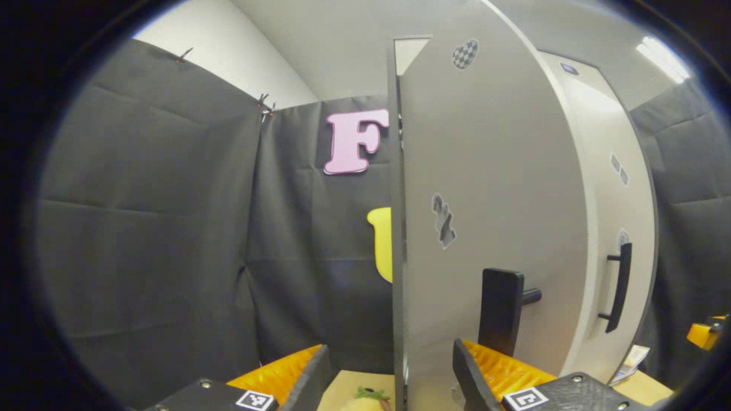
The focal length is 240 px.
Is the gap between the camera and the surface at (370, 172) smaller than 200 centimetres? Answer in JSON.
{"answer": true}
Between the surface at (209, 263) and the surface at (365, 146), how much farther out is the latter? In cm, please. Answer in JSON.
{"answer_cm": 27.7}
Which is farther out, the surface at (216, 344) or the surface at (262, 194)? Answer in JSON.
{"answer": "surface at (262, 194)"}
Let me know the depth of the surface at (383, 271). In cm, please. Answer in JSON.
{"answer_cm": 93.2}
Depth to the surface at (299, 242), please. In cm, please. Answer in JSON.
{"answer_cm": 102.5}
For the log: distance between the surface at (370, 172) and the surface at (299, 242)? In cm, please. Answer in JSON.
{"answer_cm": 47.0}
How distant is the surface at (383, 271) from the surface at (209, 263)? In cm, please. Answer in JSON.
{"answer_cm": 74.1}
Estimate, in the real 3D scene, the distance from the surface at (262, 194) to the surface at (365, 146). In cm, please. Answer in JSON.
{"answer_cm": 56.5}
